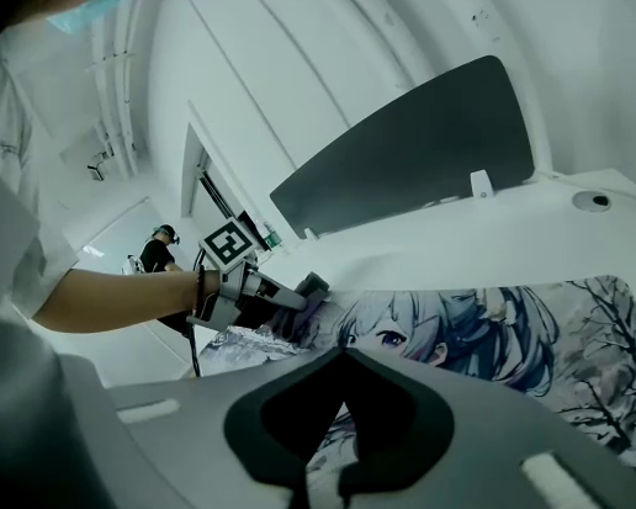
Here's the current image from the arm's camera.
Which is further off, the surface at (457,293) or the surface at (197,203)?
The surface at (197,203).
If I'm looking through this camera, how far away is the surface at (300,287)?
Roughly 32.6 cm.
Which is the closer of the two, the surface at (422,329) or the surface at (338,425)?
It looks like the surface at (338,425) is nearer.
